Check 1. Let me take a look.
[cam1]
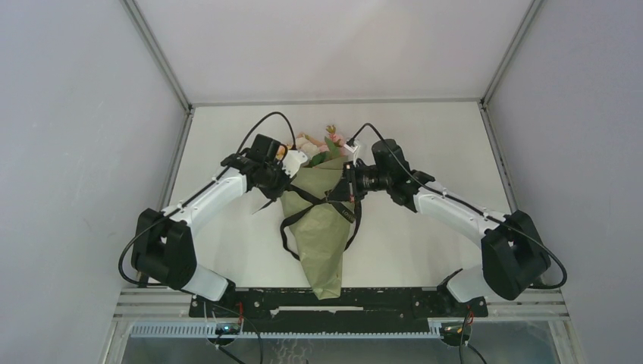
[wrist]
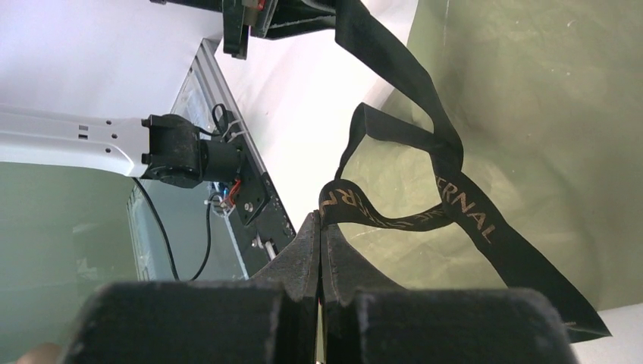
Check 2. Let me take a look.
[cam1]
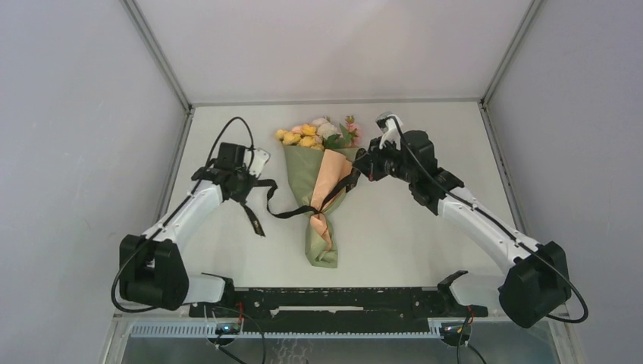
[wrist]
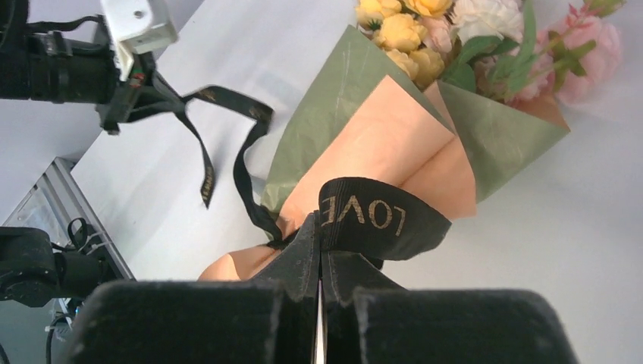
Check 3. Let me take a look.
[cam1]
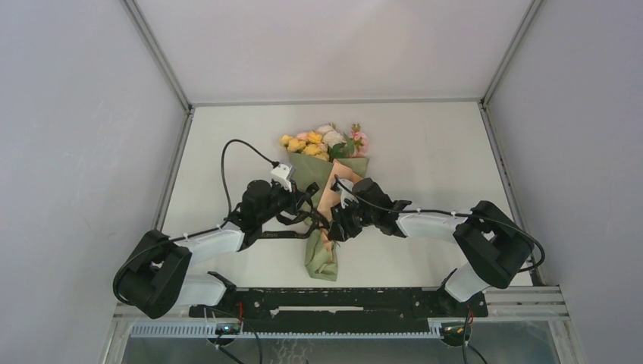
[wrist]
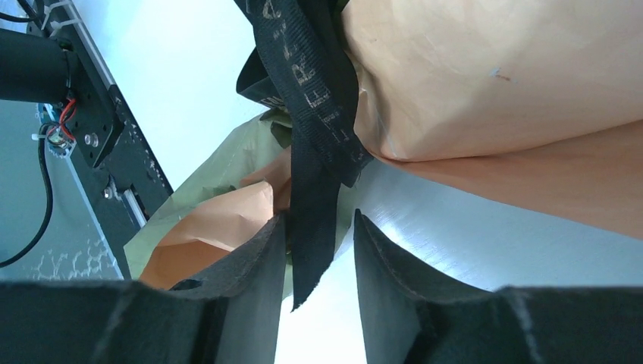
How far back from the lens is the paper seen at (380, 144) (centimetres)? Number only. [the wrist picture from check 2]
26.3
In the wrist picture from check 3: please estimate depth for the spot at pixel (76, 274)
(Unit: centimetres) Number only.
38.1
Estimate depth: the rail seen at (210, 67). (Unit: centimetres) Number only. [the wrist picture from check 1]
62.3
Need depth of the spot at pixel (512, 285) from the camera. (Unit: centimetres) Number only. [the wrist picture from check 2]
29.7
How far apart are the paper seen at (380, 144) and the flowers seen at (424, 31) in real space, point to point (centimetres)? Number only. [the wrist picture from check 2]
15.6
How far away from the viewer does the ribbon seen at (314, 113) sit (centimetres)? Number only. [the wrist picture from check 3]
12.8
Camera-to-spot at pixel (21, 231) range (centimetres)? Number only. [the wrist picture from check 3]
46.3
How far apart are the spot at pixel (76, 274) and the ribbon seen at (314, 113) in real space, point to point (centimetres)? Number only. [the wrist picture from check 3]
40.6
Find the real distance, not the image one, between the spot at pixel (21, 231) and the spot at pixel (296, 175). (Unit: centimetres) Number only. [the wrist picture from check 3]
53.9
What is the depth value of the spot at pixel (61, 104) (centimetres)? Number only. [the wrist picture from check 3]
32.4
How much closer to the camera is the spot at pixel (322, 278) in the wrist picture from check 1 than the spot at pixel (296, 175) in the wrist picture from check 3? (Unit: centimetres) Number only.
5.6
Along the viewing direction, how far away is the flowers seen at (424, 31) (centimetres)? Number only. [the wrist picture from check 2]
33.5
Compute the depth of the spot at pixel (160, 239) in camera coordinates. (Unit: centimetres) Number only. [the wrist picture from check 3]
15.7
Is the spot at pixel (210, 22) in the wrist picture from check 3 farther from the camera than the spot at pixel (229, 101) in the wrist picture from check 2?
Nope
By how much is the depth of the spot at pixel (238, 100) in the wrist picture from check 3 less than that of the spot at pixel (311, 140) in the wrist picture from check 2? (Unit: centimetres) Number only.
10.7
